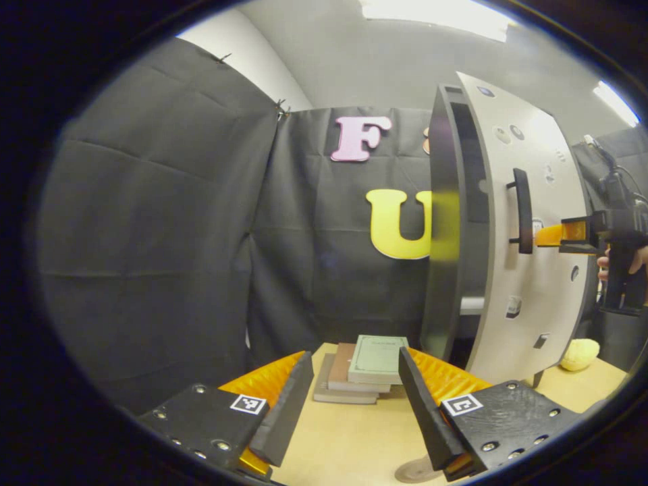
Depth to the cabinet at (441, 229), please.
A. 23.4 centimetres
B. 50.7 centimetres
B
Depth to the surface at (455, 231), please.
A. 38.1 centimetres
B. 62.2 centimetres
A
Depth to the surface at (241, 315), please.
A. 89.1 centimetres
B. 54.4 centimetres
A
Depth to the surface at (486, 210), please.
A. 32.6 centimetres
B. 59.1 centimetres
B
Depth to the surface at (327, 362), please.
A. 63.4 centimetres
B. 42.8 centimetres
A
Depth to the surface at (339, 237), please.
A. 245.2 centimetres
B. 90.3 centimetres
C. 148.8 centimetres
B
